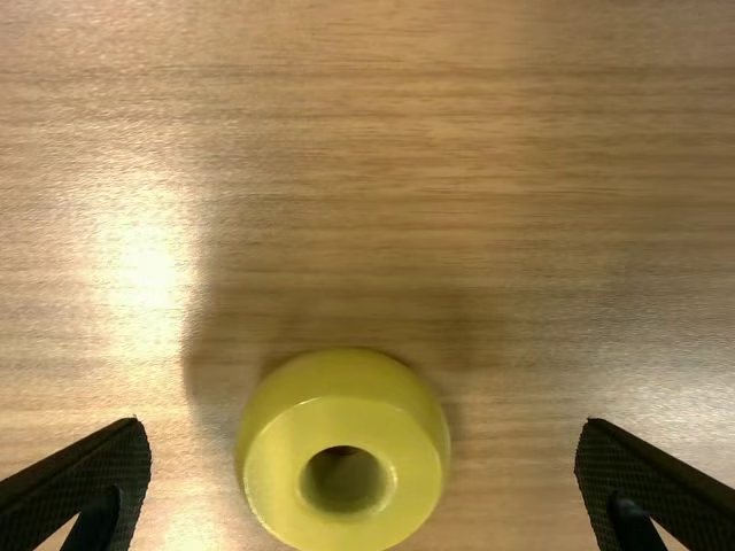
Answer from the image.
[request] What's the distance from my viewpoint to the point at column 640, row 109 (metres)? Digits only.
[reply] 0.093
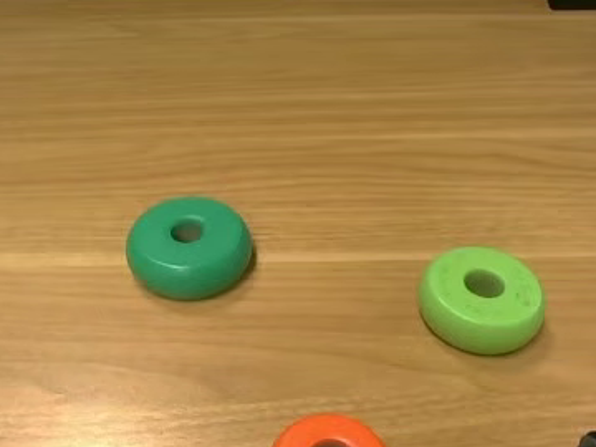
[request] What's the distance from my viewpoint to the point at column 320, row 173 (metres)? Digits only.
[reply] 0.369
